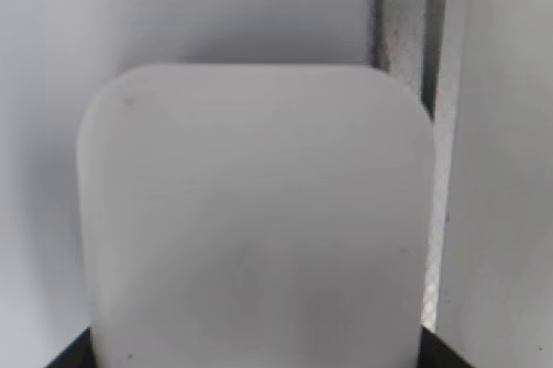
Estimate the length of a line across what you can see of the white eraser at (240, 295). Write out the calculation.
Physical size ≈ 5.9 cm
Edge pixels: (90, 295), (421, 295)
Size in pixels = 421 − 90 = 331 px
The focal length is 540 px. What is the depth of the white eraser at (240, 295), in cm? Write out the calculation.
Depth = focal length × physical size / size in pixels = 540 × 5.9 / 331 = 9.6 cm
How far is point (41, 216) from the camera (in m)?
0.142
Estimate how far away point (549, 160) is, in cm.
14.6
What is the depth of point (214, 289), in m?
0.094
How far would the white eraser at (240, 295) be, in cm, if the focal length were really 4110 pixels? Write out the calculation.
Depth = focal length × physical size / size in pixels = 4110 × 5.9 / 331 = 73.3 cm
